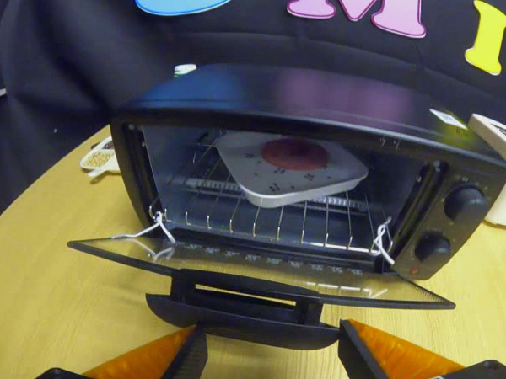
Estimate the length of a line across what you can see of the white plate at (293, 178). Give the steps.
Real size ~ 16.8 cm
Opposite edges: (226, 166), (362, 180)
Apparent size = sqrt((362 - 226)**2 + (180 - 166)**2) = 137 px
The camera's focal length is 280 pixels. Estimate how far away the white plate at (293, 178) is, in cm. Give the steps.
Depth = focal length * real size / apparent size = 280 * 16.8 / 137 = 34.3 cm
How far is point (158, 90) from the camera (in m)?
0.218
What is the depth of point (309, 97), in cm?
20.9
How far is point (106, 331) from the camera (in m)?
0.219
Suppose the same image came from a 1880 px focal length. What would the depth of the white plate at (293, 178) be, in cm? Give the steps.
Depth = focal length * real size / apparent size = 1880 * 16.8 / 137 = 230.5 cm
